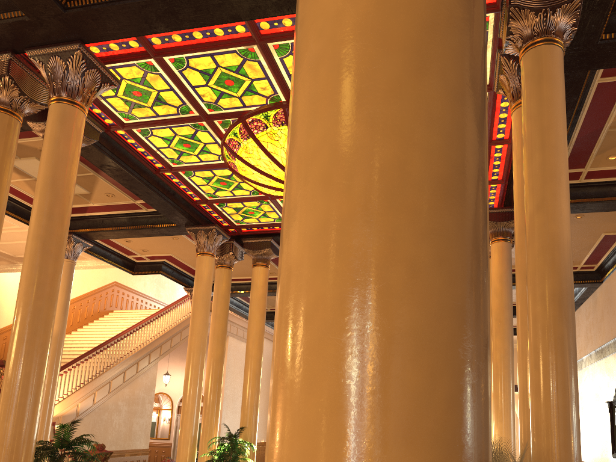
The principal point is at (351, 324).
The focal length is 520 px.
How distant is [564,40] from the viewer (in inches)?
178

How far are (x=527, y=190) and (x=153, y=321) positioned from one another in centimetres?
1408

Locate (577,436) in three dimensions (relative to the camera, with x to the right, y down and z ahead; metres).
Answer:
(1.67, 0.82, 3.81)

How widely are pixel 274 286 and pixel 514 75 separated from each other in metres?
10.7

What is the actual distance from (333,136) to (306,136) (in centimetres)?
6

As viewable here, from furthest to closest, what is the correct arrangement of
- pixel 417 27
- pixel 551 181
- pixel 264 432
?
pixel 264 432 → pixel 551 181 → pixel 417 27

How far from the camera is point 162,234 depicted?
10.7 metres

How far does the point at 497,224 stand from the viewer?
899 cm

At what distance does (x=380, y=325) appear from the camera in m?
0.70

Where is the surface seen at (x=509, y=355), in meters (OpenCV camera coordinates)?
(2.64, 0.51, 8.62)

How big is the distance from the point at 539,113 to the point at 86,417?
1289 centimetres

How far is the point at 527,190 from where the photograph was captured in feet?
14.1

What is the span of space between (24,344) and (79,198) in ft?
19.3

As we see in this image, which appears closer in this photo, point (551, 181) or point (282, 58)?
point (551, 181)

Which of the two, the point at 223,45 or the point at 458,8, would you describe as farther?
the point at 223,45

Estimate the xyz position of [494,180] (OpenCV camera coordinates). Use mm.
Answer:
(2353, -2371, 8609)

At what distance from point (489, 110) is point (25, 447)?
21.0ft

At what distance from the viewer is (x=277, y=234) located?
1121 cm

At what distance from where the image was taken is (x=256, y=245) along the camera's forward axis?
35.3ft

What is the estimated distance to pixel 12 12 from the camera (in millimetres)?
5044

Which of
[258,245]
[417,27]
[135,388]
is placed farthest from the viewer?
[135,388]

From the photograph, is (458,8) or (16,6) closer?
(458,8)

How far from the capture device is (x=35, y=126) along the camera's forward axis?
6.40 metres
